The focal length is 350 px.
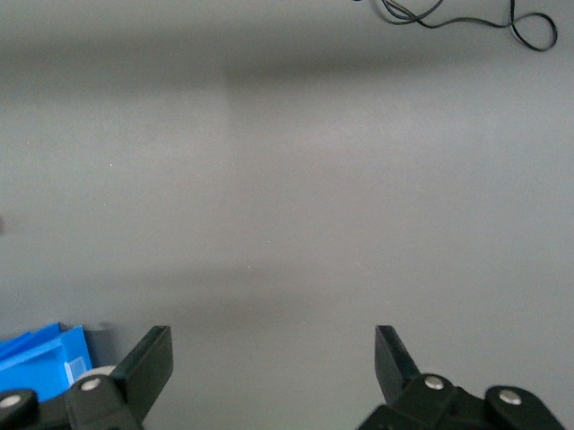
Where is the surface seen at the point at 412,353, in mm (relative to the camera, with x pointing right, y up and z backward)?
(218, -244, -613)

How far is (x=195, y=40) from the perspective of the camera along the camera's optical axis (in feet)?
1.836

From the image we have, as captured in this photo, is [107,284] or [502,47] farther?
[107,284]

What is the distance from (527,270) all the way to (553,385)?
219mm

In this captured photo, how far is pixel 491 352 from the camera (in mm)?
608

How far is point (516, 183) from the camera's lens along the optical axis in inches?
22.42

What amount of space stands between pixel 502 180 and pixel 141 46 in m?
0.635

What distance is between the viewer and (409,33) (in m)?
0.545

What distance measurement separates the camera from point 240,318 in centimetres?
62.0

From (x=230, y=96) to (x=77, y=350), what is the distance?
1.628 ft

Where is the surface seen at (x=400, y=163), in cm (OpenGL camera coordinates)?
(18.4, 8.8, -57.3)

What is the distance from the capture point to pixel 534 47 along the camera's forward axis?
21.19 inches

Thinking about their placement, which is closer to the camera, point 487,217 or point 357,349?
point 487,217

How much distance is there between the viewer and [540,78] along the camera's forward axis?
545 millimetres

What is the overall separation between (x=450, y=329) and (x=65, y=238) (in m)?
0.699

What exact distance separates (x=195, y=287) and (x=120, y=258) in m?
0.142

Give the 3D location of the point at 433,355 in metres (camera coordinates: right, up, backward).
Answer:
(0.257, -0.247, -0.613)

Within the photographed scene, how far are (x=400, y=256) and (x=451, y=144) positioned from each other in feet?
0.667

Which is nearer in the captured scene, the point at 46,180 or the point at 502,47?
the point at 502,47

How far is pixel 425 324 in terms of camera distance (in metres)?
0.607

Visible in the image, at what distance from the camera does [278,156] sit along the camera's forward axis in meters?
0.581
